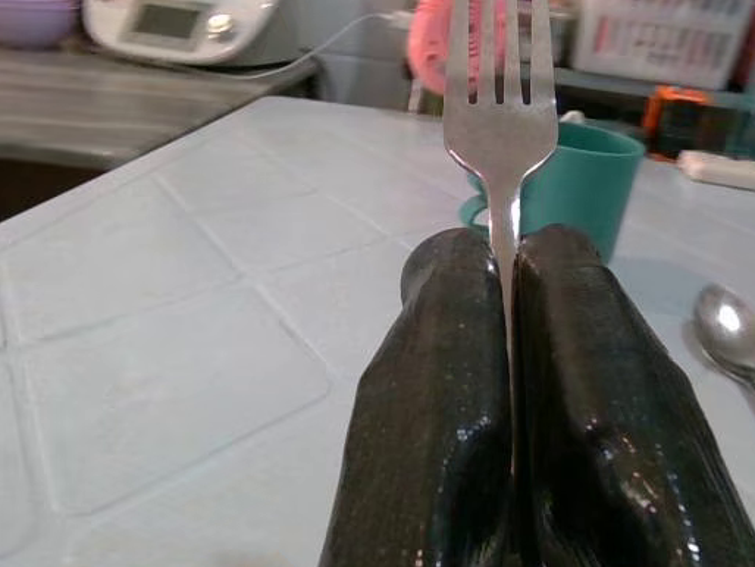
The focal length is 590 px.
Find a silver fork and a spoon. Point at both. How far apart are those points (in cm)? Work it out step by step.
Silver fork: pixel (501, 141), depth ≈ 12.0 cm
Spoon: pixel (729, 332), depth ≈ 30.9 cm
Difference across the image ≈ 15.1 cm
Depth difference = 30.9 - 12.0 = 18.9 cm
Total distance = sqrt(difference across the image^2 + depth difference^2) = sqrt(15.1^2 + 18.9^2) = 24.2 cm
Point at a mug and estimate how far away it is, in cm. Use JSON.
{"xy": [579, 191], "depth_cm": 32.7}
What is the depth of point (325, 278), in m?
0.347
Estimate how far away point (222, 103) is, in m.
0.726
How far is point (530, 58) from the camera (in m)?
0.132
